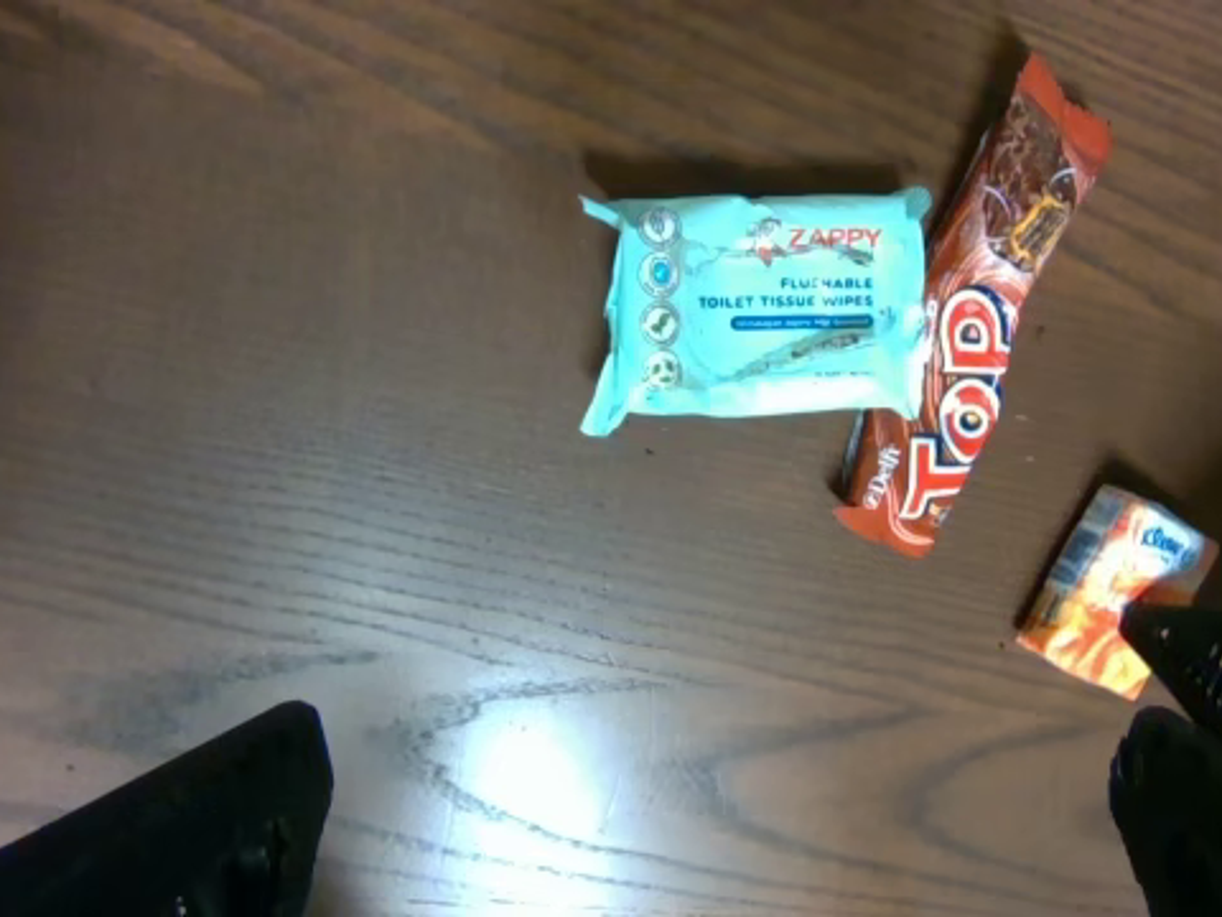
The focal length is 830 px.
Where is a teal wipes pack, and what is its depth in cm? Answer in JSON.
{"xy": [765, 309], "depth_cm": 27.5}
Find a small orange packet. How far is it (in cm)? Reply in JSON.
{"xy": [1131, 556], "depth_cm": 32.6}
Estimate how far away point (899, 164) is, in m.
0.306
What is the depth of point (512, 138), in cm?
27.8
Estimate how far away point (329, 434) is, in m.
0.281
